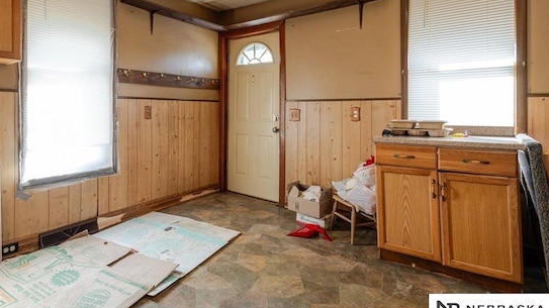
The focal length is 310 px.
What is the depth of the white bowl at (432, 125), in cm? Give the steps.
Edge pixels: (415, 125), (444, 125)
True size ≈ 22.7 cm
Apparent size = 444 − 415 = 29 px
Distance = focal length × true size / apparent size = 310 × 22.7 / 29 = 242.7 cm
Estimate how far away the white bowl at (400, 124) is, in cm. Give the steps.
Edge pixels: (388, 122), (415, 125)
True size ≈ 22.1 cm
Apparent size = √((415 − 388)² + (125 − 122)²) = 27 px
Distance = focal length × true size / apparent size = 310 × 22.1 / 27 = 253.7 cm
